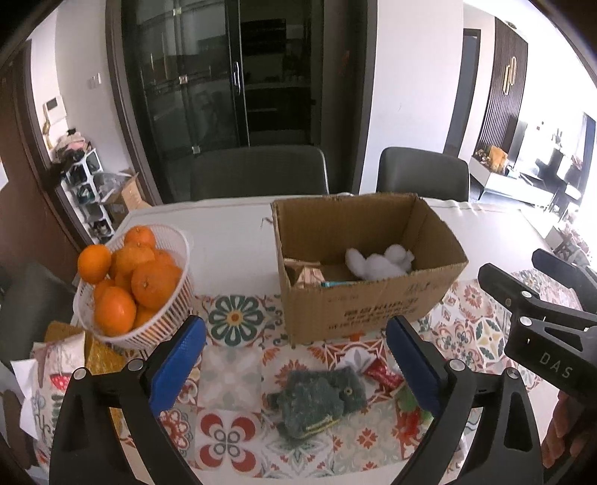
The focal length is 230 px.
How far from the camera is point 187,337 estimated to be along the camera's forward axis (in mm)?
89

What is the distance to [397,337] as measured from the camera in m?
0.096

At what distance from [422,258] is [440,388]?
32.3cm

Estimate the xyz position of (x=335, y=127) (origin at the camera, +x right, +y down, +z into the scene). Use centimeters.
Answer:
(27.0, -86.5, 139.3)

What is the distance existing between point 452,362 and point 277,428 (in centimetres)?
26.7

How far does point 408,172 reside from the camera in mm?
601

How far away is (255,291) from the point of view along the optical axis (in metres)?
0.388

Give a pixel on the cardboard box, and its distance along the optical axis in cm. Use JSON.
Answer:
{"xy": [358, 310], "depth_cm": 25.8}

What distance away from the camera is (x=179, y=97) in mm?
1051

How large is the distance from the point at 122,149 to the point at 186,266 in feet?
4.902

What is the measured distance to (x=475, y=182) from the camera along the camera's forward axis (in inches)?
78.90

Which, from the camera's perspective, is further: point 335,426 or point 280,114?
point 280,114

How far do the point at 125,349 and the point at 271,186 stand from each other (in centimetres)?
50.4

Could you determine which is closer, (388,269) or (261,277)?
(388,269)

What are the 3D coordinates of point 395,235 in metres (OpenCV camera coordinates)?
(0.177, -0.033, 0.382)

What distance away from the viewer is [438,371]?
64 mm

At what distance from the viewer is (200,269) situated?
0.421 metres

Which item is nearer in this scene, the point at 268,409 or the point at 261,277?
the point at 268,409

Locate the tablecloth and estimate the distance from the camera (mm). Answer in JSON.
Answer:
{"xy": [239, 377], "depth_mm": 287}

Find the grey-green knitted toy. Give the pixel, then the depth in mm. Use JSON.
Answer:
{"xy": [317, 399], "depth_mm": 239}
